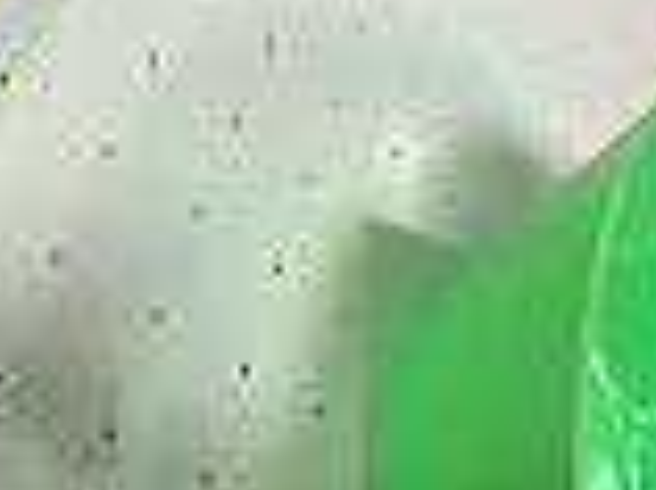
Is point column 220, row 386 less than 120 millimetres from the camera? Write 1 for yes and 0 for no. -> 0
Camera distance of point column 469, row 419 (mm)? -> Roughly 144 millimetres.
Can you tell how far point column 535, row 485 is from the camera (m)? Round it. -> Somewhere near 0.12 metres.
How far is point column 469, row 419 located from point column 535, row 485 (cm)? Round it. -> Approximately 2 centimetres.
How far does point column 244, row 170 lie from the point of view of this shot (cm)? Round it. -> Close to 18 centimetres.
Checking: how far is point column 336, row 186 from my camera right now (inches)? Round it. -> 8 inches, roughly.
